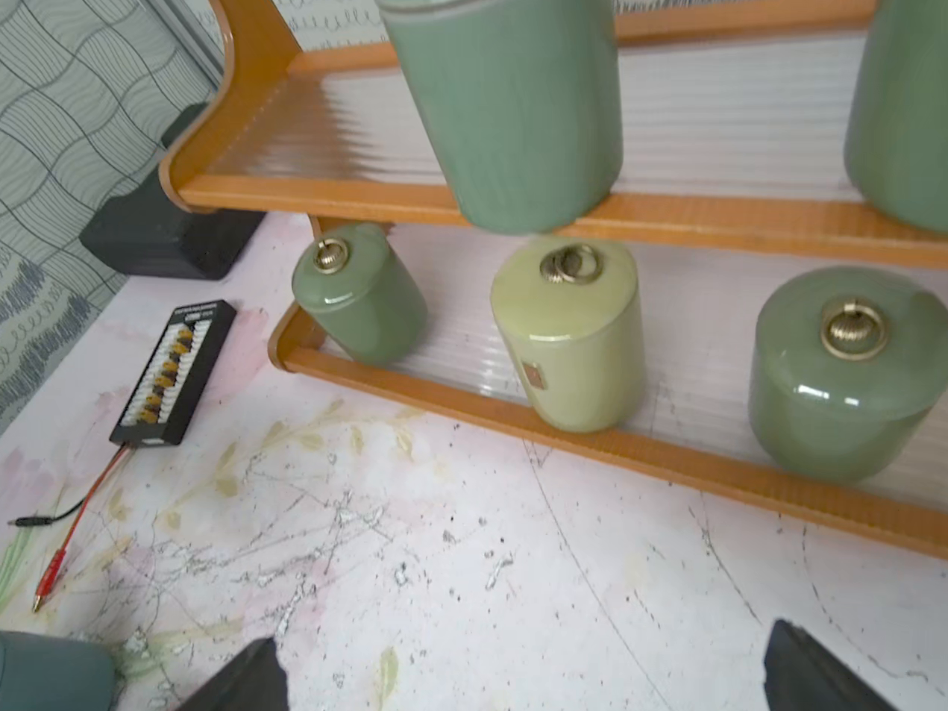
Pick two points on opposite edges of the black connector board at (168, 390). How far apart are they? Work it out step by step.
Real size ~ 14.2 cm
Edges: (143, 444), (210, 302)
Size in pixels = sqrt((210 - 143)**2 + (444 - 302)**2) = 157 px
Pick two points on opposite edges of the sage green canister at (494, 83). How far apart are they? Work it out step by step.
Real size ~ 7.5 cm
Edges: (410, 90), (618, 74)
Size in pixels = sqrt((618 - 410)**2 + (90 - 74)**2) = 209 px
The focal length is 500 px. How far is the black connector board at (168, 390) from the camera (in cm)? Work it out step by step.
Distance = focal length * real size / size in pixels = 500 * 14.2 / 157 = 45.2 cm
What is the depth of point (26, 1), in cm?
53.5
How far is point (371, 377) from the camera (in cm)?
38.7
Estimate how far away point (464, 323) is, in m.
0.407
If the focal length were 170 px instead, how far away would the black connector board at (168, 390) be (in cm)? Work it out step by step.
Distance = focal length * real size / size in pixels = 170 * 14.2 / 157 = 15.4 cm
